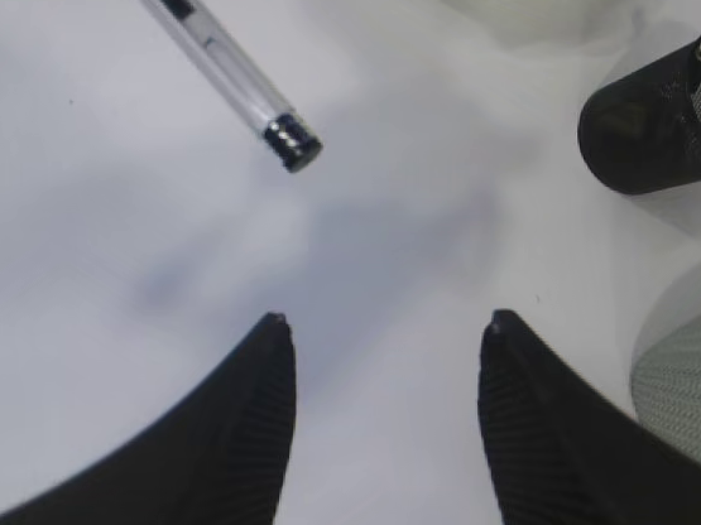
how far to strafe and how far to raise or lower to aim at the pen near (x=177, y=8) 3.8 centimetres to the left / 5.8 centimetres up.
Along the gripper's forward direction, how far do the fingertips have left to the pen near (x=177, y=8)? ~2.1 centimetres.
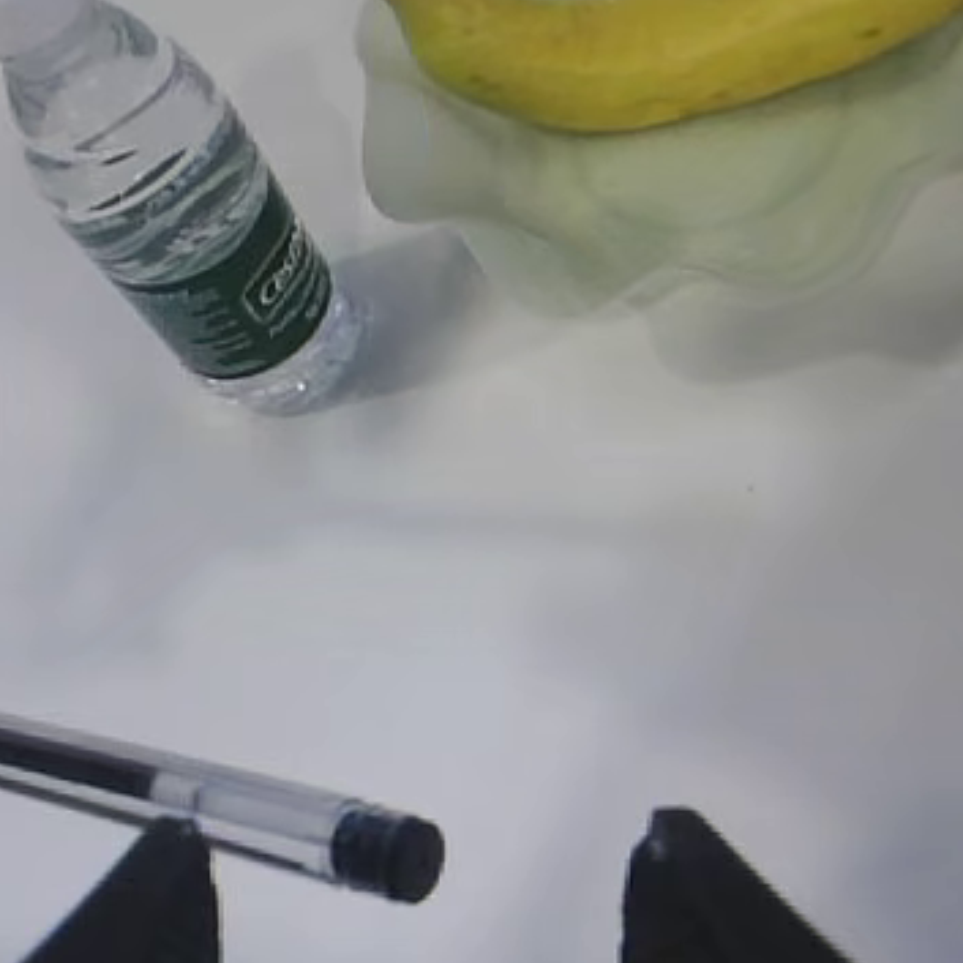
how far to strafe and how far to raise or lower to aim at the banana 8.7 centimetres to the right / 4.4 centimetres up.
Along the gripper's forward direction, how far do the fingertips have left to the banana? ~36.4 centimetres.
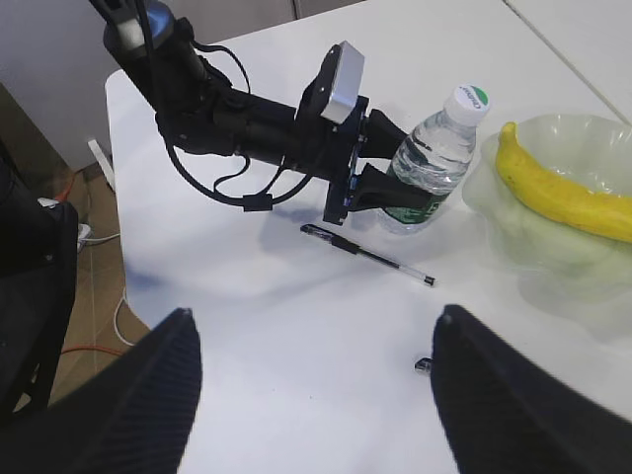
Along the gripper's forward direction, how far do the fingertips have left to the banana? ~32.5 centimetres.
